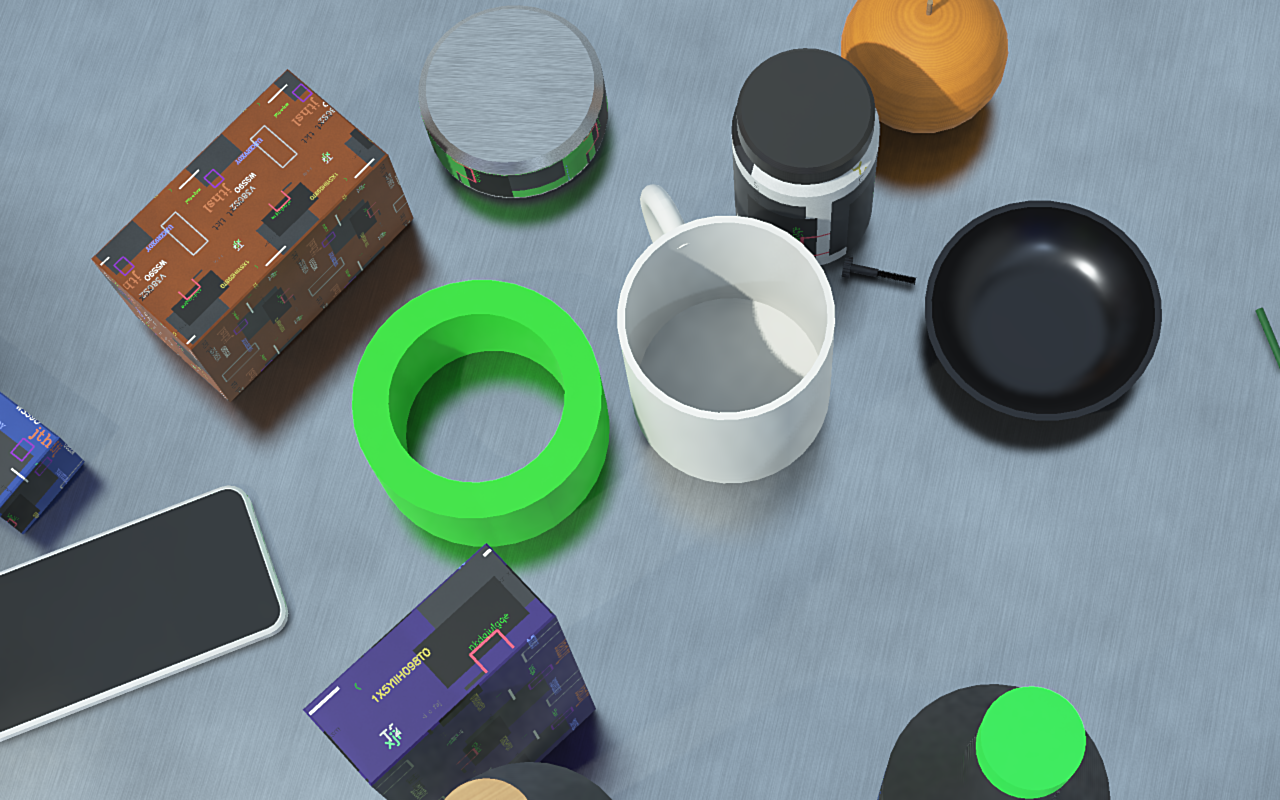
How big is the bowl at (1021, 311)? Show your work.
True size ≈ 10.2 cm
Edges: (925, 311), (1161, 311)
Size in pixels = 1161 − 925 = 236 px
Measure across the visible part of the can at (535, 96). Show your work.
True size ≈ 8.4 cm
Edges: (423, 119), (604, 83)
Size in pixels = √((604 − 423)² + (119 − 83)²) = 185 px
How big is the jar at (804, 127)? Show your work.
True size ≈ 8.5 cm
Edges: (795, 238), (812, 49)
Size in pixels = √((812 − 795)² + (238 − 49)²) = 190 px
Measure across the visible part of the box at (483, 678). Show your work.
True size ≈ 8.6 cm
Edges: (369, 782), (554, 614)
Size in pixels = √((554 − 369)² + (782 − 614)²) = 250 px
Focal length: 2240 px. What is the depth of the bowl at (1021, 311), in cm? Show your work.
Depth = focal length × true size ÷ size in pixels = 2240 × 10.2 ÷ 236 = 96.8 cm
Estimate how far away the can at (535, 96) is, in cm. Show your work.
Depth = focal length × true size ÷ size in pixels = 2240 × 8.4 ÷ 185 = 101.7 cm
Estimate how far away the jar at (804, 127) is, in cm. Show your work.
Depth = focal length × true size ÷ size in pixels = 2240 × 8.5 ÷ 190 = 100.2 cm
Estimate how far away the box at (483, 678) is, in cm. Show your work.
Depth = focal length × true size ÷ size in pixels = 2240 × 8.6 ÷ 250 = 77.1 cm
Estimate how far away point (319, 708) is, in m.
0.783
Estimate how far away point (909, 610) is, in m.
0.967
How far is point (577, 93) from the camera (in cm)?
101.4
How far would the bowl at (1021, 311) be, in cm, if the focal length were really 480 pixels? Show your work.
Depth = focal length × true size ÷ size in pixels = 480 × 10.2 ÷ 236 = 20.7 cm
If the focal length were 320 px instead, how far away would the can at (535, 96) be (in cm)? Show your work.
Depth = focal length × true size ÷ size in pixels = 320 × 8.4 ÷ 185 = 14.5 cm
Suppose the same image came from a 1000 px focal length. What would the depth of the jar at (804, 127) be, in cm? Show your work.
Depth = focal length × true size ÷ size in pixels = 1000 × 8.5 ÷ 190 = 44.7 cm
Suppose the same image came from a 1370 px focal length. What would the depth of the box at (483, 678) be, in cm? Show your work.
Depth = focal length × true size ÷ size in pixels = 1370 × 8.6 ÷ 250 = 47.1 cm
